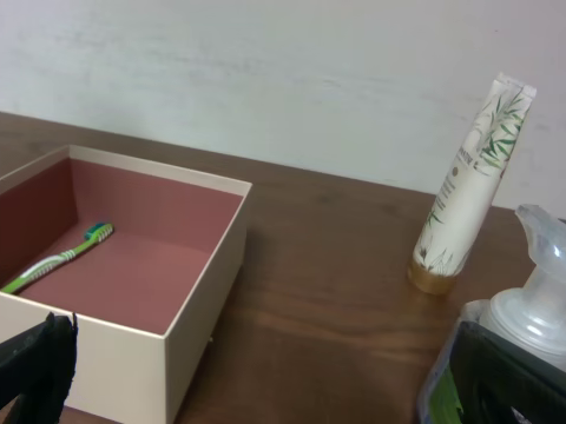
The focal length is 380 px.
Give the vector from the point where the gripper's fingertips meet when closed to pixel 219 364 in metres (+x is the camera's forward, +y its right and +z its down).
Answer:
(0.189, -0.042, 0.080)

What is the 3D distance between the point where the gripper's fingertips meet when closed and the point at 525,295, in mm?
165

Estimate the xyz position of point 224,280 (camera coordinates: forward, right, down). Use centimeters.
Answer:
(31.1, -4.8, 5.6)

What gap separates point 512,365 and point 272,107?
0.53 meters

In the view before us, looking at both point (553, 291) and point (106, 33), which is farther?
point (106, 33)

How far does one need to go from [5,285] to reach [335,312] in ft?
0.95

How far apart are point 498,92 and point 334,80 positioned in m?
0.25

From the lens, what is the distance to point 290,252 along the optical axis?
0.42 metres

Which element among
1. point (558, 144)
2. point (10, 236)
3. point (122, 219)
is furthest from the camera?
point (558, 144)

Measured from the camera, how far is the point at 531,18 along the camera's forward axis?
1.549ft

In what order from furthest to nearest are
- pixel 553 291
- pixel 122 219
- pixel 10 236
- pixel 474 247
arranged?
pixel 474 247 > pixel 122 219 > pixel 10 236 > pixel 553 291

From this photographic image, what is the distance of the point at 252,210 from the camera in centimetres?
48.5

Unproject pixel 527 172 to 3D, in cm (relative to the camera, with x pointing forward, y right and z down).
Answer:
(56.5, 35.0, -5.7)

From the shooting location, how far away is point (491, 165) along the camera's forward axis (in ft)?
1.05

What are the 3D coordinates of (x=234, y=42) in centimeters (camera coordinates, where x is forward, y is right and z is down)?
(53.3, -7.0, -23.8)

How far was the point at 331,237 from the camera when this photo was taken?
18.00 inches

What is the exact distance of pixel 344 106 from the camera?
1.818ft

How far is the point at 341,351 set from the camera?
312 mm

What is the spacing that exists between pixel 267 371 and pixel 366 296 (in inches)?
5.30

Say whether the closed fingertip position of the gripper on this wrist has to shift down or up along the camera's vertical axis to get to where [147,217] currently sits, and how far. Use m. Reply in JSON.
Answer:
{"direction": "up", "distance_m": 0.029}

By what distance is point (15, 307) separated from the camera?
0.20m

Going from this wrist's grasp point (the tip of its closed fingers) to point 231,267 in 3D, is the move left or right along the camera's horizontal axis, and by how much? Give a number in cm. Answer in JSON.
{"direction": "left", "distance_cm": 4.0}

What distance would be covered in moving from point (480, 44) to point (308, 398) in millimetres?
470

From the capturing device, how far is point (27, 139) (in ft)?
1.85

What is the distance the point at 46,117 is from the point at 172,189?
43.2cm

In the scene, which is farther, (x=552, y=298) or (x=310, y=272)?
(x=310, y=272)

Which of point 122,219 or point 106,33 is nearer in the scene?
point 122,219
